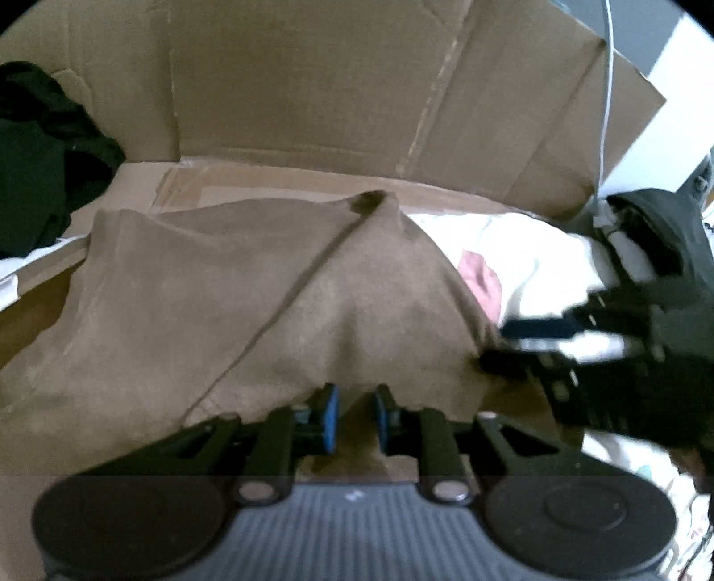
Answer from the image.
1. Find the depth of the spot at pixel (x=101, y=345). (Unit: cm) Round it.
The camera is 12 cm from the spot at pixel (x=101, y=345).
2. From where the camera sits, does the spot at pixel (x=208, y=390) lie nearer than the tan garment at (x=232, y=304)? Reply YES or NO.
YES
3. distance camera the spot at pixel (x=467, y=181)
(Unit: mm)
It's roughly 311 mm from the lens.
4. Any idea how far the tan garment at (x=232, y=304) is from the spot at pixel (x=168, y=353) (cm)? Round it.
4 cm
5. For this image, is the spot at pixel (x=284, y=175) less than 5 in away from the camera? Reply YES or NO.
NO
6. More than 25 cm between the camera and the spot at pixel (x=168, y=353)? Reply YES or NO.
NO
